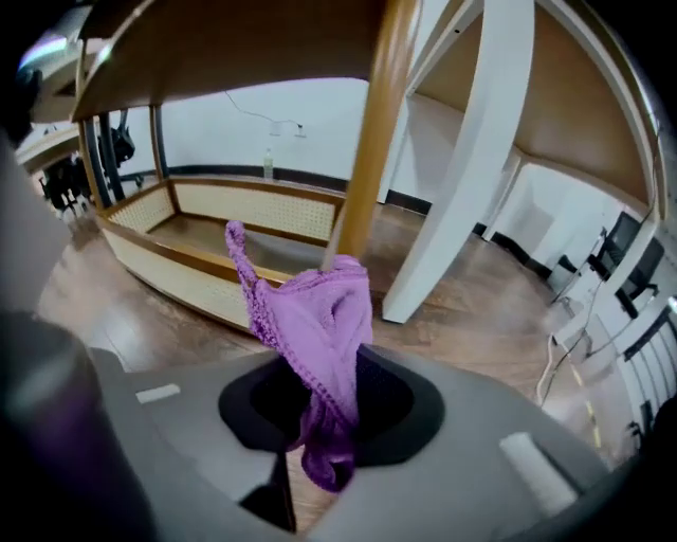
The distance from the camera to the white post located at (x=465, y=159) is 6 in.
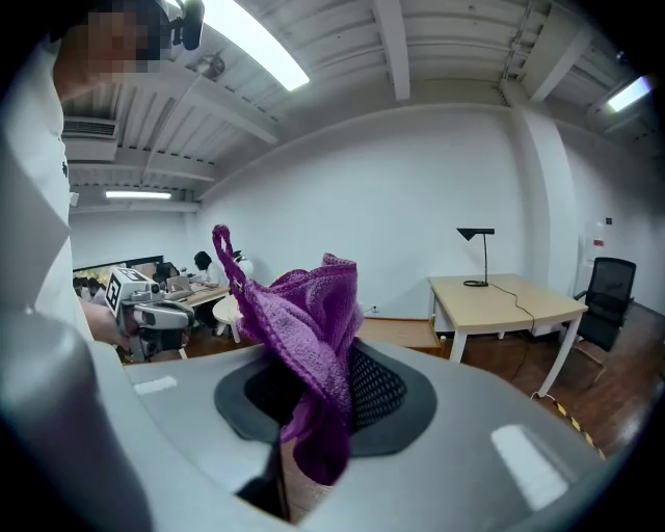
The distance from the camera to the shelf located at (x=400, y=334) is 28 in.
